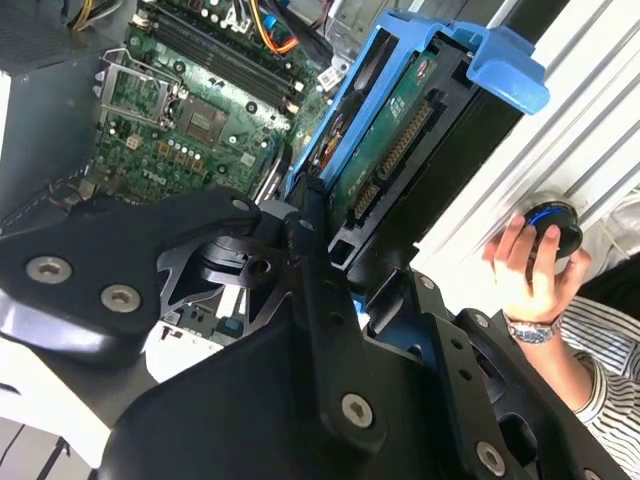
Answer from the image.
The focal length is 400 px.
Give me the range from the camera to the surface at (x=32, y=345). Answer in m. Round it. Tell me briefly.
The estimated depth of the surface at (x=32, y=345) from the camera is 0.06 m.
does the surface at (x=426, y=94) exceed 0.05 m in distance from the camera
Yes
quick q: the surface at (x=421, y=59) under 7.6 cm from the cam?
No
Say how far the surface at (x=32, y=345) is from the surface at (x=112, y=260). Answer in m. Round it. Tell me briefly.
distance from the surface at (x=32, y=345) to the surface at (x=112, y=260) is roughly 0.02 m
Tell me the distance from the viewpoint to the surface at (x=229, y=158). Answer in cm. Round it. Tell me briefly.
The surface at (x=229, y=158) is at a depth of 42 cm.
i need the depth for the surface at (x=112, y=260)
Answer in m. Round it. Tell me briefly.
From the lens, the surface at (x=112, y=260) is about 0.07 m away.
